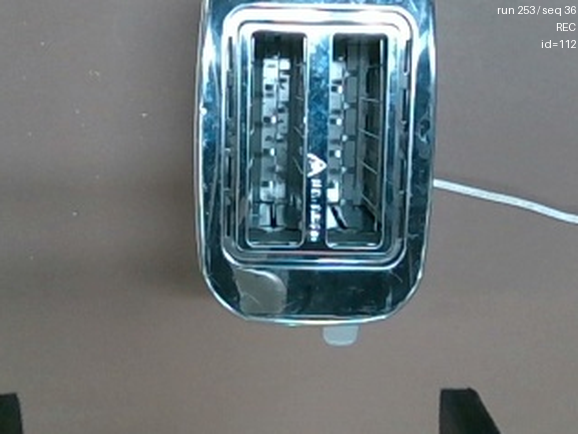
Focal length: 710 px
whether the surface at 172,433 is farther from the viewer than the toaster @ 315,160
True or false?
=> True.
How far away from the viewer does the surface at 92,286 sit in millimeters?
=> 658 mm.
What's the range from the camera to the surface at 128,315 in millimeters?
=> 664 mm.
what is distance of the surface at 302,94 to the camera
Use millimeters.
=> 461 mm.
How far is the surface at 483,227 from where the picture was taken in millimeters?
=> 658 mm.
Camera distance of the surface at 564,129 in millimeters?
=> 642 mm.
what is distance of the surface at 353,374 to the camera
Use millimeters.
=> 682 mm.
